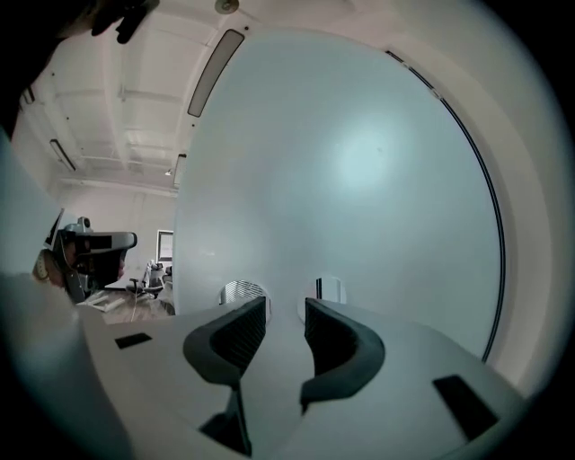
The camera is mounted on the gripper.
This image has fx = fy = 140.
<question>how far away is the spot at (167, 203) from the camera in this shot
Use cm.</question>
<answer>322.8 cm</answer>
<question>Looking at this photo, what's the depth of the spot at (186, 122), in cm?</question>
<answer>193.5 cm</answer>
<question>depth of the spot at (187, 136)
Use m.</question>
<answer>2.257 m</answer>
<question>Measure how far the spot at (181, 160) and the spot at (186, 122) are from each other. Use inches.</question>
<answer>33.3 in</answer>
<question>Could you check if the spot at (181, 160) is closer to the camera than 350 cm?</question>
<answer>yes</answer>
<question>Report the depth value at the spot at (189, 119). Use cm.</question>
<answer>190.4 cm</answer>
